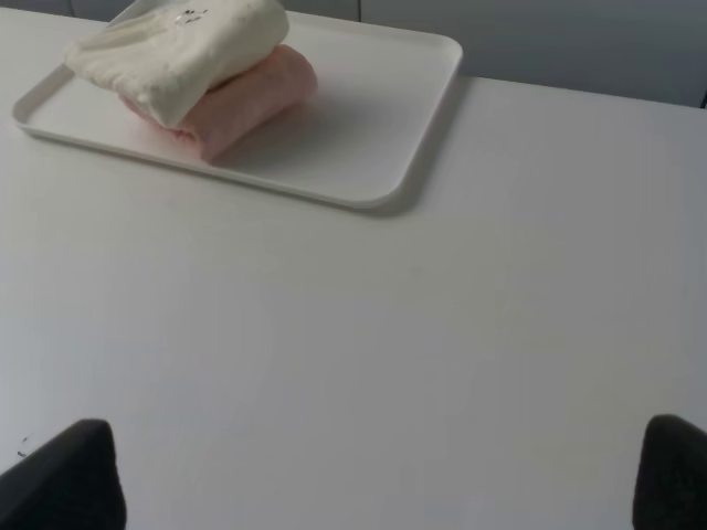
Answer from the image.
### Point to a cream-white towel, then give the depth in cm.
(178, 50), 54.9 centimeters

### Give me the depth of the tray at (376, 145). Answer in a sentence.
The depth is 59.1 centimeters.

